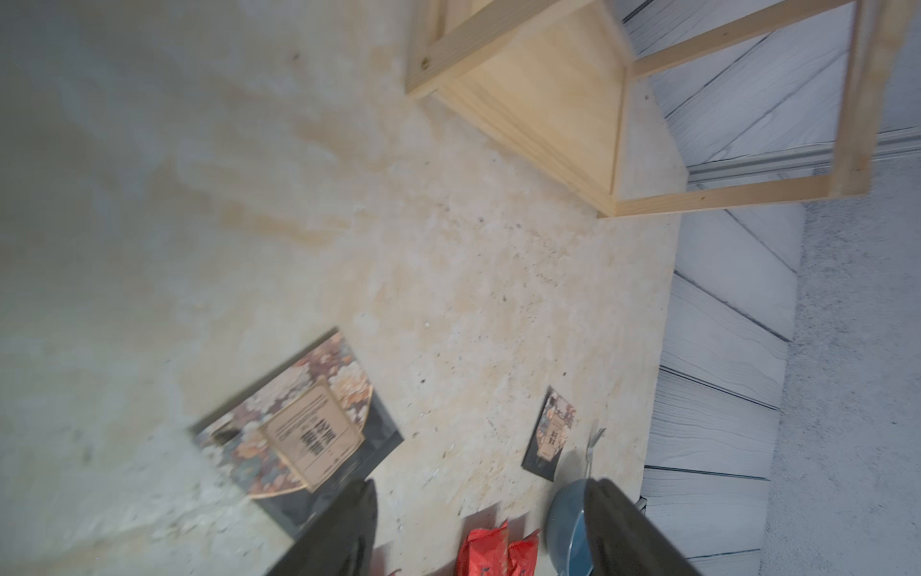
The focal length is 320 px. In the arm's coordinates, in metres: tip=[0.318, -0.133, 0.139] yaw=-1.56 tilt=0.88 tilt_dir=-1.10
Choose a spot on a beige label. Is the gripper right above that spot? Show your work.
Beige label: pixel (312, 433)
Going straight down, the gripper lands at: (305, 382)
Gap right in the image ≈ 0.002 m
Gap up in the image ≈ -0.029 m
Image right, in the arm's axes = (cos(yaw), sin(yaw)) = (cos(-1.56), sin(-1.56)) = (0.011, -1.000)
Image up, in the arm's axes = (-sin(yaw), cos(yaw)) = (1.000, 0.011)
Move = gap right × image right + gap up × image up = 0.002 × (0.011, -1.000) + (-0.029) × (1.000, 0.011) = (-0.029, -0.002) m
Goal = tip + move = (0.318, -0.133) + (-0.029, -0.002) = (0.289, -0.135) m
Length of the move = √((-0.029)² + (-0.002)²) = 0.029 m
Lined up (within 0.02 m)? 0.029 ≥ 0.02, so no
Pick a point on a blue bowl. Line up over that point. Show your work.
Blue bowl: pixel (564, 557)
Going straight down, the gripper lands at: (305, 382)
Gap right in the image ≈ 0.250 m
Gap up in the image ≈ -0.248 m
Image right, in the arm's axes = (cos(yaw), sin(yaw)) = (cos(-1.56), sin(-1.56)) = (0.011, -1.000)
Image up, in the arm's axes = (-sin(yaw), cos(yaw)) = (1.000, 0.011)
Move = gap right × image right + gap up × image up = 0.250 × (0.011, -1.000) + (-0.248) × (1.000, 0.011) = (-0.245, -0.253) m
Goal = tip + move = (0.318, -0.133) + (-0.245, -0.253) = (0.073, -0.386) m
Length of the move = √((-0.245)² + (-0.253)²) = 0.352 m
Lined up already (within 0.02 m)? 0.352 ≥ 0.02, so no
